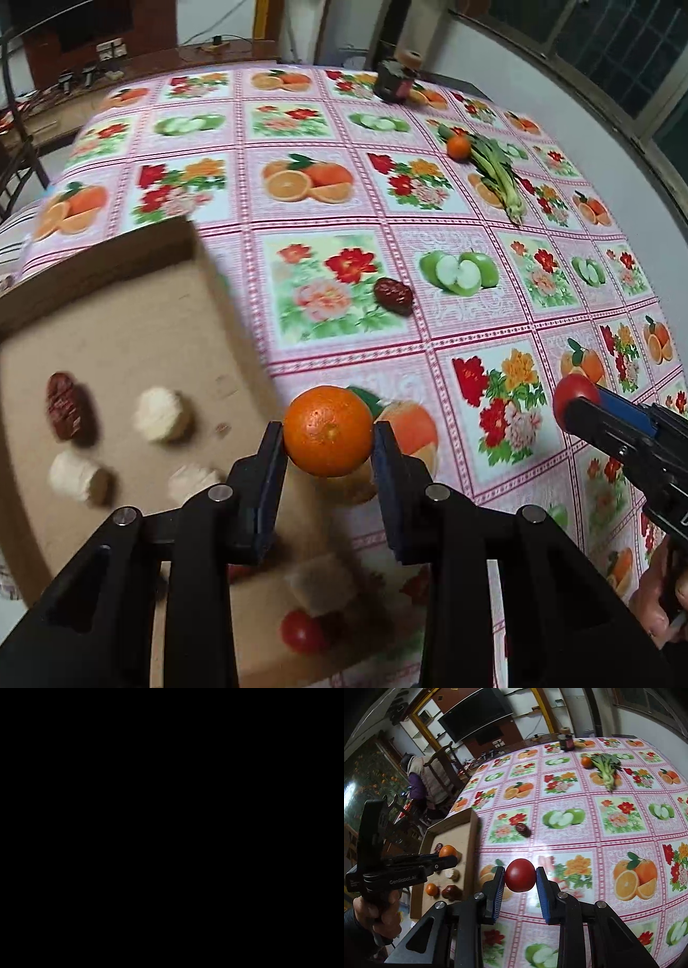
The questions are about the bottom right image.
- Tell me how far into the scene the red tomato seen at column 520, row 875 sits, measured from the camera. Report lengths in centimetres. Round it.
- 11 cm.
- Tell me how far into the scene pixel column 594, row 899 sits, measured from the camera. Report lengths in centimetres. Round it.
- 15 cm.
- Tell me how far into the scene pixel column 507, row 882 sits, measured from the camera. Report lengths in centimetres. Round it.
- 12 cm.
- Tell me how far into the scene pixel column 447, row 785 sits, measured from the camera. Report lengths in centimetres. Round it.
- 115 cm.
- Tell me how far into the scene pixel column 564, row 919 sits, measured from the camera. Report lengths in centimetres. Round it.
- 6 cm.
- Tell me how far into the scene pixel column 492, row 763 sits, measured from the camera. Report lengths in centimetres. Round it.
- 56 cm.
